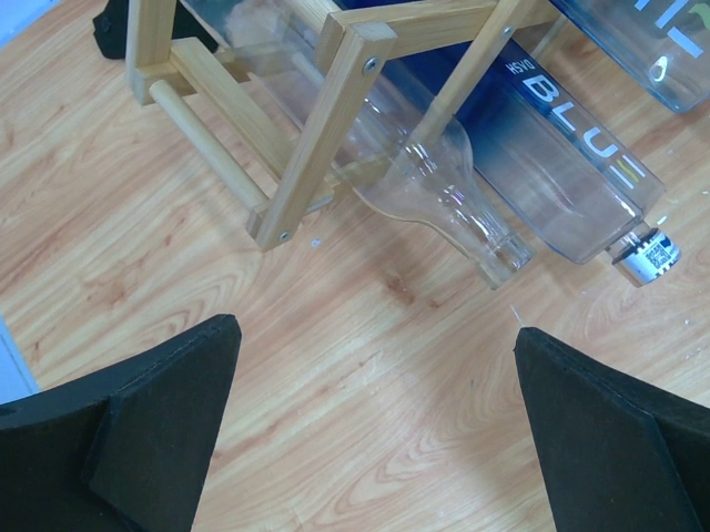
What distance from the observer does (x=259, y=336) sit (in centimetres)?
41.0

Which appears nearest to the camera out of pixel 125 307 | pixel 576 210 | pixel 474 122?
pixel 576 210

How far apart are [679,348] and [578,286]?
8.6 cm

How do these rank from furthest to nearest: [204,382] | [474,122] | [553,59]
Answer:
[553,59] > [474,122] > [204,382]

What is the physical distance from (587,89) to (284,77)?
242 millimetres

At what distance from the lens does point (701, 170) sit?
35.2 centimetres

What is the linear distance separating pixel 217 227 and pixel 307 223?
0.267 ft

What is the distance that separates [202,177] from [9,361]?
0.829ft

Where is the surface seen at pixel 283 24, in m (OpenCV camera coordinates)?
(-0.041, -0.139, 0.278)

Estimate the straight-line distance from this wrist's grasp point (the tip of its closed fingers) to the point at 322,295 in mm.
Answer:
255

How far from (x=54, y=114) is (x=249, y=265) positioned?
0.816ft

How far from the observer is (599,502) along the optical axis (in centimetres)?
8.9

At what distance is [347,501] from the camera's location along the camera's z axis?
0.382m

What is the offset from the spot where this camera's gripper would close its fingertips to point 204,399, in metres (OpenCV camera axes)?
(-0.045, 0.014, -0.025)

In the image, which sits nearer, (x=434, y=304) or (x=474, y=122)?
(x=474, y=122)

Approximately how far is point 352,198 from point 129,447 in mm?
331

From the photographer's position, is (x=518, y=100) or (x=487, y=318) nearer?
(x=518, y=100)

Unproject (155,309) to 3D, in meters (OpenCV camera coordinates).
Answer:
(-0.175, 0.039, 0.430)

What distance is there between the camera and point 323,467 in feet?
1.276

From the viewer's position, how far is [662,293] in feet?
1.147

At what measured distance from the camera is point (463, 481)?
0.366 metres

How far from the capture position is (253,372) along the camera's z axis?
1.337ft

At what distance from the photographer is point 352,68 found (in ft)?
0.544

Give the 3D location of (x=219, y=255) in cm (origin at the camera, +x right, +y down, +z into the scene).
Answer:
(-11.8, -0.9, 42.3)

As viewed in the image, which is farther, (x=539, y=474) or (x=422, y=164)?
(x=539, y=474)

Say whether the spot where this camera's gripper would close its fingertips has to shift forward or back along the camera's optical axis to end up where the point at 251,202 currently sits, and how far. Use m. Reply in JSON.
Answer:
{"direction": "forward", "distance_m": 0.096}

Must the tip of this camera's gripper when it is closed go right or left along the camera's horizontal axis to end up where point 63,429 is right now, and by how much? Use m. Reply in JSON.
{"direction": "left", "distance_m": 0.049}
